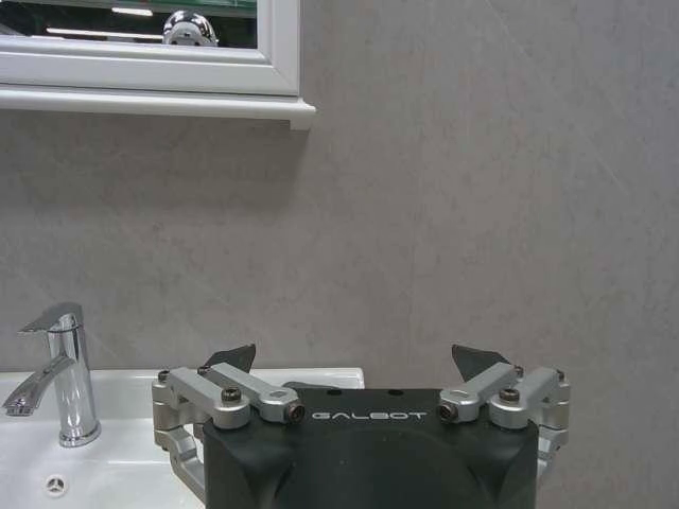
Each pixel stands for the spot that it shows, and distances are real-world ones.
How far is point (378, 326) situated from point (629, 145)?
0.492 m

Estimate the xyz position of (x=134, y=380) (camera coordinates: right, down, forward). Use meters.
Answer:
(-0.297, 0.183, 0.612)

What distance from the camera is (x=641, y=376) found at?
723 millimetres

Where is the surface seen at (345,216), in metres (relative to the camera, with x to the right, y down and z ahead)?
(0.017, -0.061, 0.624)

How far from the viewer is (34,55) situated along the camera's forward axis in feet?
1.470

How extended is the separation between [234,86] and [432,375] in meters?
0.526

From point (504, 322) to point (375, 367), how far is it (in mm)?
226

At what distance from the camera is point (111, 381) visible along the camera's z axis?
60.9 centimetres

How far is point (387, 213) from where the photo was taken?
630 millimetres

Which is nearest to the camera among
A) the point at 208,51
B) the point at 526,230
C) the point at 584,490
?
the point at 208,51

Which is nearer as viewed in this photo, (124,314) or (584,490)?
(124,314)

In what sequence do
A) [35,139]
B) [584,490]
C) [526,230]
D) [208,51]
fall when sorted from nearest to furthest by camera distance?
[208,51]
[35,139]
[526,230]
[584,490]

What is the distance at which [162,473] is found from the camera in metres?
0.531

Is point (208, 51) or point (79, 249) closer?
point (208, 51)

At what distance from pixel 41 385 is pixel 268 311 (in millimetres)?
297

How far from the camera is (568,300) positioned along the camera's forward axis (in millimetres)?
686

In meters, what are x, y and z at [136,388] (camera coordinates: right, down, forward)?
(-0.294, 0.196, 0.614)

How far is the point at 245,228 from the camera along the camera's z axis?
2.010 ft

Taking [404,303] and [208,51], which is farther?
[404,303]

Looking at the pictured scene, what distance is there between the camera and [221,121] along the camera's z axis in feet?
1.913

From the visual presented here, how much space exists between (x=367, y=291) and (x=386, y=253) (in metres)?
0.065

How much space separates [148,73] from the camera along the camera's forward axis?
45.9 centimetres

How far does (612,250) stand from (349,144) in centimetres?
47.0
